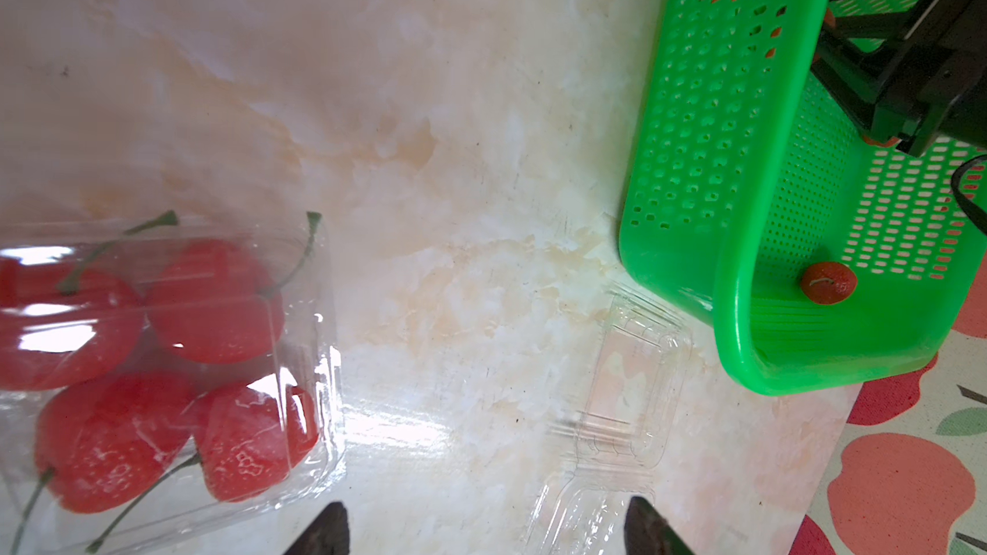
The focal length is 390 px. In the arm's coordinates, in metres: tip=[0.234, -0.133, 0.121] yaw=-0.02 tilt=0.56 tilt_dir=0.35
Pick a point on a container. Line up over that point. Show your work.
Container: pixel (141, 372)
Where the gripper would land: (364, 353)
Error right in the image ~ -0.075 m
Error up in the image ~ 0.019 m (measured in the arm's xy plane; from this camera angle, the point appears below the landing spot)
Image right, in the arm's axes = (cos(yaw), sin(yaw)) = (cos(-0.02), sin(-0.02)) = (1.000, -0.020)
Image up, in the arm's axes = (-sin(yaw), cos(yaw)) = (0.020, 1.000)
Move = error right * image right + error up * image up = -0.075 * (1.000, -0.020) + 0.019 * (0.020, 1.000) = (-0.075, 0.021) m
New position = tip + move = (0.234, -0.133) + (-0.075, 0.021) = (0.159, -0.112) m
Distance to move = sqrt((-0.075)**2 + 0.021**2) = 0.078 m
Lined up before moving (within 0.02 m)? 0.078 >= 0.02, so no
